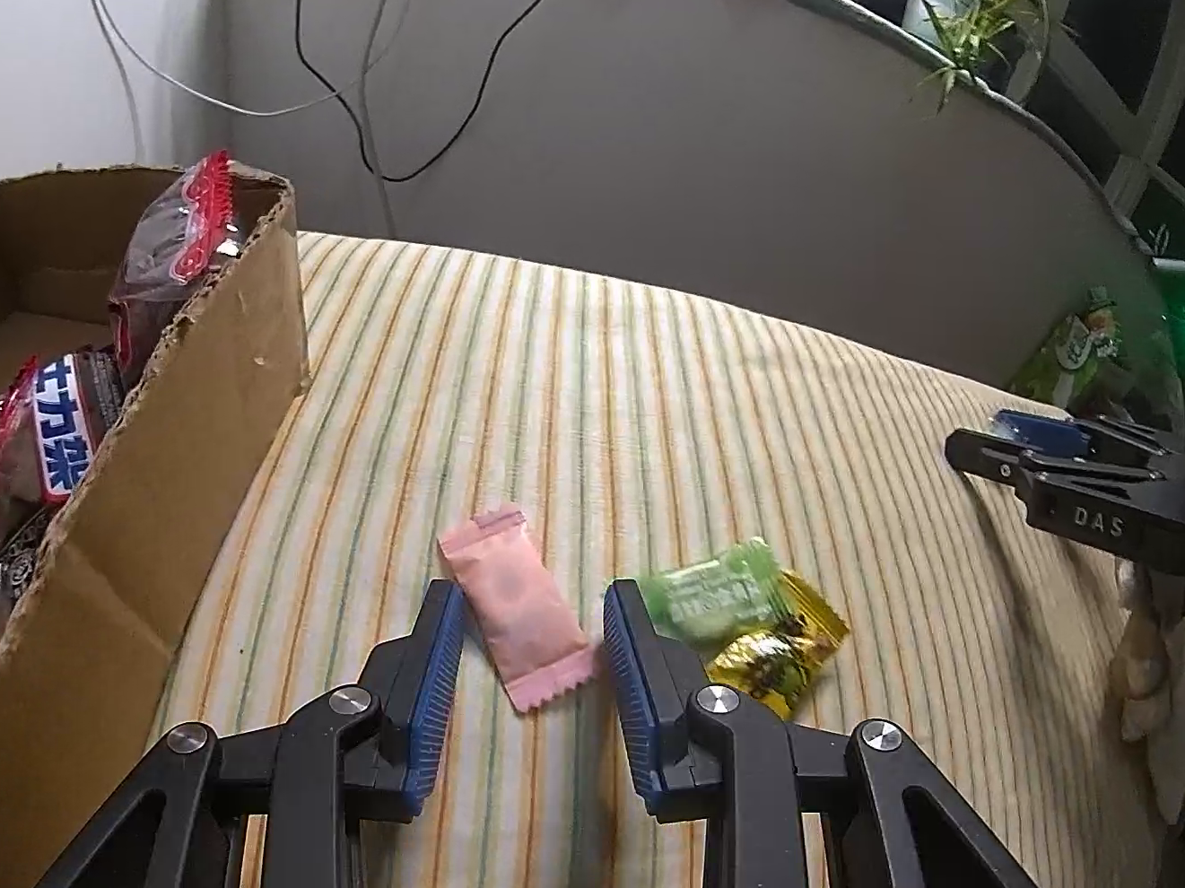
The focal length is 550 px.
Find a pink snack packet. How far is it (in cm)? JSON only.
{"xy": [542, 653], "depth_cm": 12.1}
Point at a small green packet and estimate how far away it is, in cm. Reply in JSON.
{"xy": [726, 596], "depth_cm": 13.2}
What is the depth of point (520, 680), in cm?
11.7
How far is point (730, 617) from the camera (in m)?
0.128
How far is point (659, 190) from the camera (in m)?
0.508
